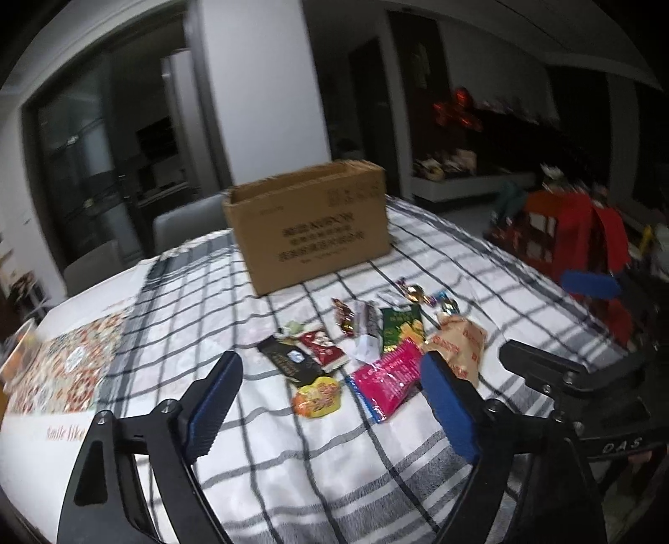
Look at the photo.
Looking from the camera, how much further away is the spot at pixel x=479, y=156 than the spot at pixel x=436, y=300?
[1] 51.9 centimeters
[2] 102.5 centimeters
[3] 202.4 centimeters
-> 3
